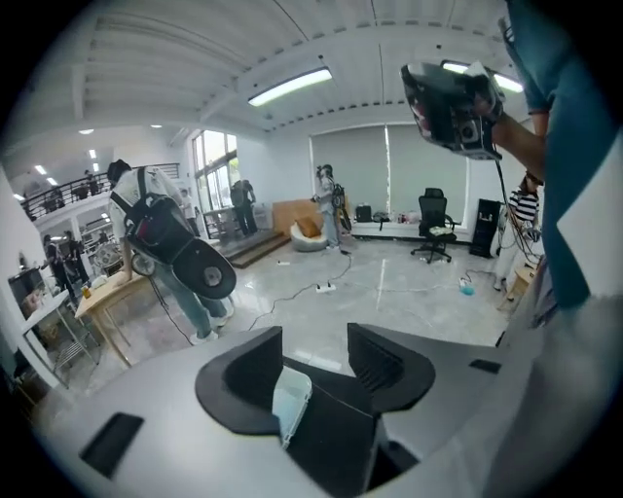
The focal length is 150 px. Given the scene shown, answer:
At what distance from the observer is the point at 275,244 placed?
125.10 inches

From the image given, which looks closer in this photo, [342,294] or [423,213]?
[342,294]

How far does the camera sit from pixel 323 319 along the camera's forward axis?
4.040 ft

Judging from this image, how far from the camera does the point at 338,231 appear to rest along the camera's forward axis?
9.156 feet

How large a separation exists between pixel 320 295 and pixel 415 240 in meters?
2.560

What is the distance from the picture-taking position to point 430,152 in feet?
7.192

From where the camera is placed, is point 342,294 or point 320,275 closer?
point 342,294

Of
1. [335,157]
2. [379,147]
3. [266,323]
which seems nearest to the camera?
[266,323]

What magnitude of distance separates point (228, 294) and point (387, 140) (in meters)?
3.711

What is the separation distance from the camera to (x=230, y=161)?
13.525 ft

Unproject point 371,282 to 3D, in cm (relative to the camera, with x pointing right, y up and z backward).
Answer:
(69.6, -39.4, -167.0)

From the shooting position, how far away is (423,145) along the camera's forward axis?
2.196 m

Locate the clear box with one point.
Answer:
(290, 401)

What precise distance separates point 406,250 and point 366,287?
1.435 m

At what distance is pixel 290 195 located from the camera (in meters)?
3.624

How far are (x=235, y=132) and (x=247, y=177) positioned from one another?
1.646m

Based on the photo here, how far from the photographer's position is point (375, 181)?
2899mm

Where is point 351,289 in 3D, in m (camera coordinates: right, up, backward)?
(0.433, -0.447, -1.591)
